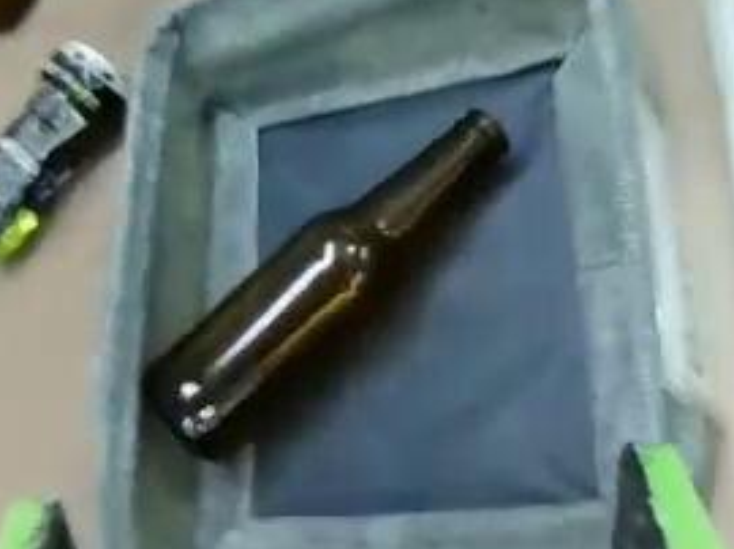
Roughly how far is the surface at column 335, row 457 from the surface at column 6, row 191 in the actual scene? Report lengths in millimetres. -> 239 mm
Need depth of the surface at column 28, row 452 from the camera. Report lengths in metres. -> 0.492 m
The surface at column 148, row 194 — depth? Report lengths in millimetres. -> 443 mm
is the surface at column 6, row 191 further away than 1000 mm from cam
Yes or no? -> no
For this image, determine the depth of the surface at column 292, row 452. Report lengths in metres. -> 0.436 m
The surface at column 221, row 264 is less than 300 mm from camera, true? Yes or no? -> no
